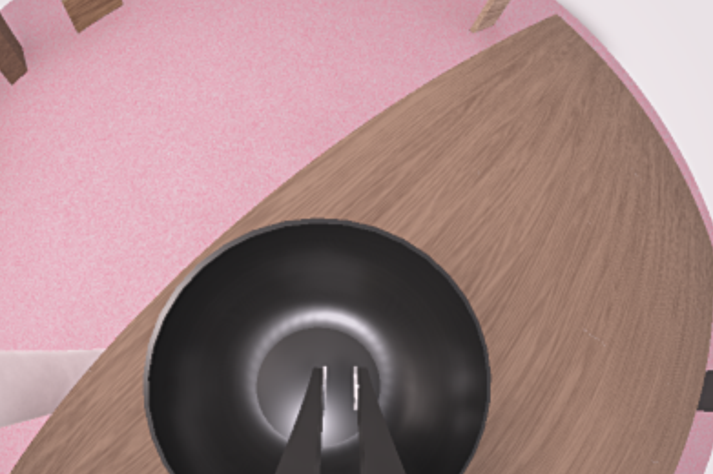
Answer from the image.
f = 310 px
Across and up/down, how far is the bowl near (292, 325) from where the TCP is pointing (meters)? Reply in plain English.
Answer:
Before approaching the bowl near (292, 325), the arm must first move 0.030 m to the left and 0.019 m up.
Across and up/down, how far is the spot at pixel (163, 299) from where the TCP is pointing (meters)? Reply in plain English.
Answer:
Before approaching the spot at pixel (163, 299), the arm must first move 0.119 m to the left and 0.035 m up.
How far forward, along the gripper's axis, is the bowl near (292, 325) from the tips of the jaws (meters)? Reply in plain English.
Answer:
The approach depth from the fingertips to the bowl near (292, 325) is about 0.030 m.
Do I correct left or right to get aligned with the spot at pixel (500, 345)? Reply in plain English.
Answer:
To line up with the spot at pixel (500, 345), the gripper must shift right.
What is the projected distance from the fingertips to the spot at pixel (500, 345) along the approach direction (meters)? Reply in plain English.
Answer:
The gripper's remaining advance to be level with the spot at pixel (500, 345) is 0.048 m.
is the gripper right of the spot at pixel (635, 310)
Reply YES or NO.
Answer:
NO.
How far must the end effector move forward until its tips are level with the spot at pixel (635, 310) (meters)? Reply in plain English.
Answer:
Along the gripper's pointing direction, the spot at pixel (635, 310) lies ahead of the fingertips by 0.092 m.
